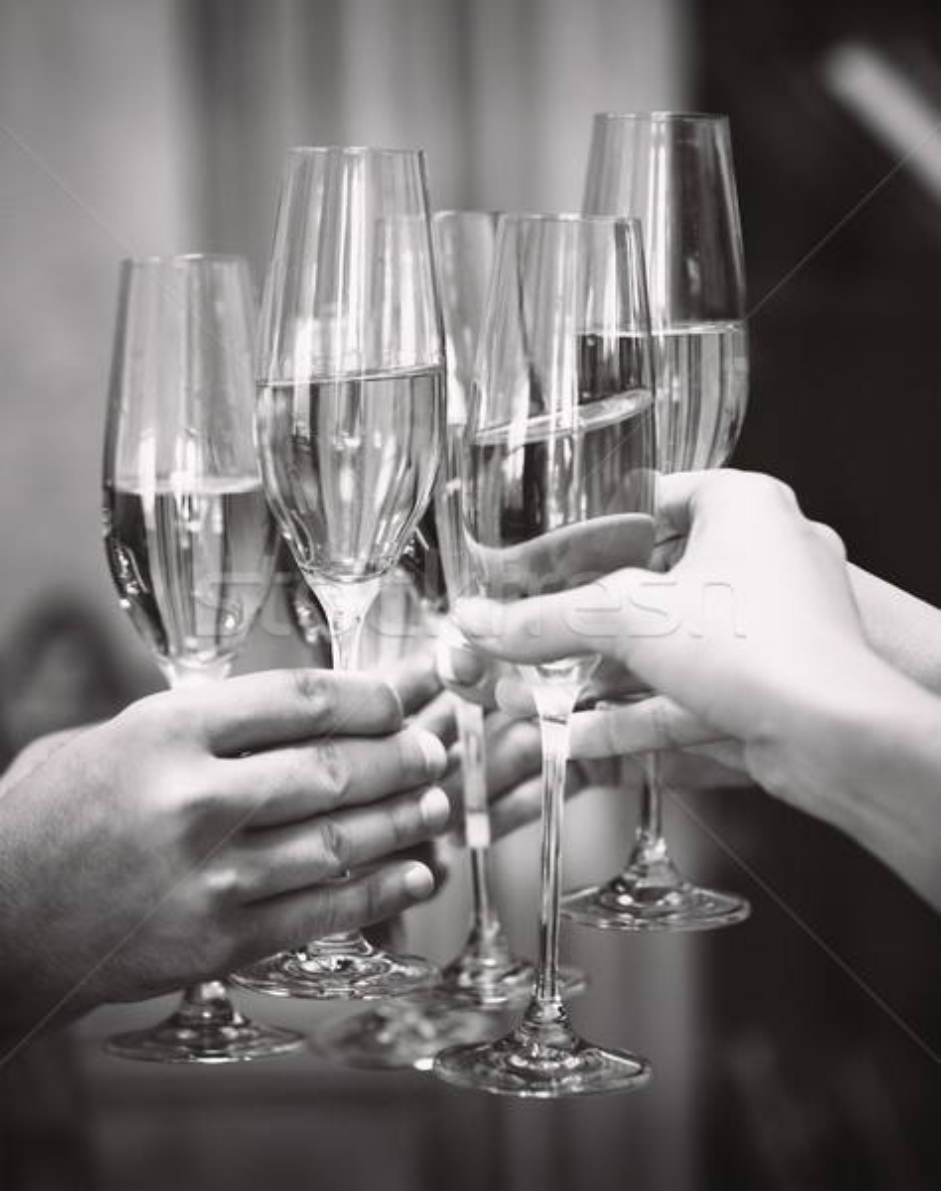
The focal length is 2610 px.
* **spatial distance the glass base @ (540,1066) to the champagne flute @ (552,542) (inches):** 6
* **point-to-point distance pixel (195,268)–the glass rim @ (568,219) (inches):** 7
* **the champagne flute @ (552,542) depth from viewpoint (inches):** 28
* **depth to pixel (18,1001) (inches):** 32
* **depth of the glass rim @ (568,219) (inches):** 28
* **depth diff pixel (195,268) - the glass base @ (540,1066) (inches):** 5
* **pixel (334,288) distance from viewpoint (inches):** 30
